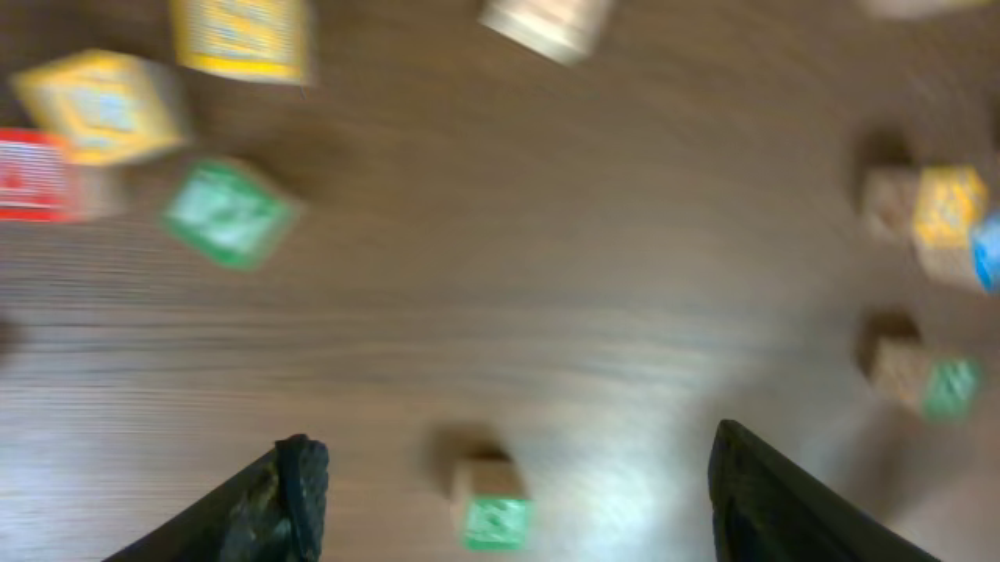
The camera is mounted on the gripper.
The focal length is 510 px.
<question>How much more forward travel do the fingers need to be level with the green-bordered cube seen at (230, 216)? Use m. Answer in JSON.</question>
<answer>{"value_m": 0.104}</answer>
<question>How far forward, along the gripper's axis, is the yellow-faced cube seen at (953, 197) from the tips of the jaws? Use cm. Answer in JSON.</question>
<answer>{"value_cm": 16.3}</answer>
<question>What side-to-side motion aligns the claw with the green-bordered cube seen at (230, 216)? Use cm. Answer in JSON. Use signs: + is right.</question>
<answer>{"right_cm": -9.8}</answer>
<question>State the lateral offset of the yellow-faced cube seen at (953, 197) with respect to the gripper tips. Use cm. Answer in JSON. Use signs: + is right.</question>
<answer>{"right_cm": 21.7}</answer>
